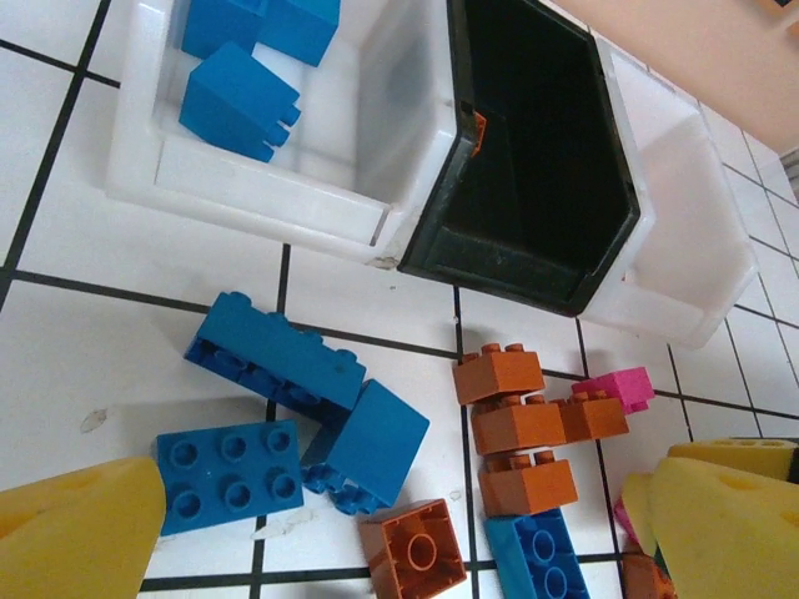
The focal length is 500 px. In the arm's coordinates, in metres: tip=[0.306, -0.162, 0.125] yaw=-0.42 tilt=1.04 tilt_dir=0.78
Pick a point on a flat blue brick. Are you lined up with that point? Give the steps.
Flat blue brick: at (227, 476)
Spot straight below the gripper: (253, 511)
Offset right in the image ≈ -0.010 m
Offset up in the image ≈ 0.011 m
Image right, in the arm's axes = (cos(yaw), sin(yaw)) = (cos(-0.42), sin(-0.42)) = (0.913, -0.408)
Image up, in the arm's axes = (-sin(yaw), cos(yaw)) = (0.408, 0.913)
Move = offset right × image right + offset up × image up = -0.010 × (0.913, -0.408) + 0.011 × (0.408, 0.913) = (-0.005, 0.014) m
New position = tip + move = (0.306, -0.162) + (-0.005, 0.014) = (0.301, -0.148) m
Distance to move = √((-0.005)² + 0.014²) = 0.015 m
Lined up (within 0.02 m)? 0.015 < 0.02, so yes
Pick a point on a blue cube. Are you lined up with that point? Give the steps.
Blue cube: at (371, 443)
Spot straight below the gripper: (253, 511)
Offset right in the image ≈ 0.038 m
Offset up in the image ≈ 0.025 m
Image right, in the arm's axes = (cos(yaw), sin(yaw)) = (cos(-0.42), sin(-0.42)) = (0.913, -0.408)
Image up, in the arm's axes = (-sin(yaw), cos(yaw)) = (0.408, 0.913)
Move = offset right × image right + offset up × image up = 0.038 × (0.913, -0.408) + 0.025 × (0.408, 0.913) = (0.045, 0.007) m
New position = tip + move = (0.306, -0.162) + (0.045, 0.007) = (0.351, -0.155) m
Distance to move = √(0.045² + 0.007²) = 0.046 m
Lined up (within 0.02 m)? 0.046 ≥ 0.02, so no
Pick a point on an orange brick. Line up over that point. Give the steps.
Orange brick: at (412, 549)
Spot straight below the gripper: (253, 511)
Offset right in the image ≈ 0.068 m
Offset up in the image ≈ -0.011 m
Image right, in the arm's axes = (cos(yaw), sin(yaw)) = (cos(-0.42), sin(-0.42)) = (0.913, -0.408)
Image up, in the arm's axes = (-sin(yaw), cos(yaw)) = (0.408, 0.913)
Move = offset right × image right + offset up × image up = 0.068 × (0.913, -0.408) + (-0.011) × (0.408, 0.913) = (0.058, -0.038) m
New position = tip + move = (0.306, -0.162) + (0.058, -0.038) = (0.364, -0.200) m
Distance to move = √(0.058² + (-0.038)²) = 0.069 m
Lined up before moving (within 0.02 m)? 0.069 ≥ 0.02, so no
